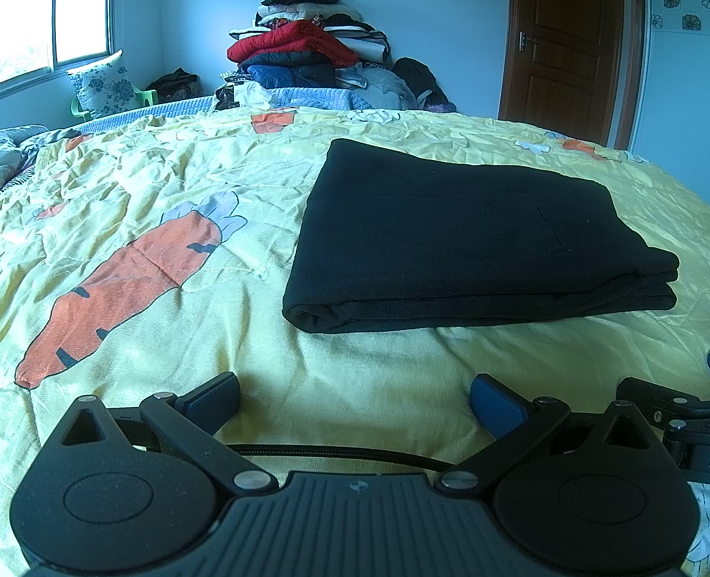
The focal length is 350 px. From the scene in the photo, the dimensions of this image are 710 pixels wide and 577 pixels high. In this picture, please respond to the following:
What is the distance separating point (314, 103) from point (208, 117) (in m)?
0.357

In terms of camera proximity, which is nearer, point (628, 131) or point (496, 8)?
point (628, 131)

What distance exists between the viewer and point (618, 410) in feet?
0.252

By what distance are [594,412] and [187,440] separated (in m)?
0.163

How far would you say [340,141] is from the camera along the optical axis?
1.050ft

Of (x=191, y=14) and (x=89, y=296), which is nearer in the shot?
(x=89, y=296)

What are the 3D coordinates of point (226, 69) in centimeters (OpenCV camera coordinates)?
(-98.7, -168.2, 219.7)

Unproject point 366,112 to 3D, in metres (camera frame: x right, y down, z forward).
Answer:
(0.021, -0.347, 0.634)

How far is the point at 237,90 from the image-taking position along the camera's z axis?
2.672ft

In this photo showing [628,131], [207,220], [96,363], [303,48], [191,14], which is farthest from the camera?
[191,14]

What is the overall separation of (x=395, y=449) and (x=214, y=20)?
9.779ft

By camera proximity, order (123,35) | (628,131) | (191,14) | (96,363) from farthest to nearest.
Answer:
(191,14), (123,35), (628,131), (96,363)

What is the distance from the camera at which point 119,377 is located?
0.468ft

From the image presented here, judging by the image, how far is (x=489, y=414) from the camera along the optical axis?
0.119 m

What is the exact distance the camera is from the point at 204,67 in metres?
2.187

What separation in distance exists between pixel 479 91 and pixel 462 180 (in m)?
2.323

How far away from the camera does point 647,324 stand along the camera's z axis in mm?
171

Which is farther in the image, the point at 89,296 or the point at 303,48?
the point at 303,48

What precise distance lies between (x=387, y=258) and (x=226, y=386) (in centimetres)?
10.2

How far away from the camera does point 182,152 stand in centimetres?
40.2

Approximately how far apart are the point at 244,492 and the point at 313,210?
0.650 ft

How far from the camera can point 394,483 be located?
0.060 metres

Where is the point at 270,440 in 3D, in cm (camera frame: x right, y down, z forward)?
(-3.3, 6.0, 12.7)
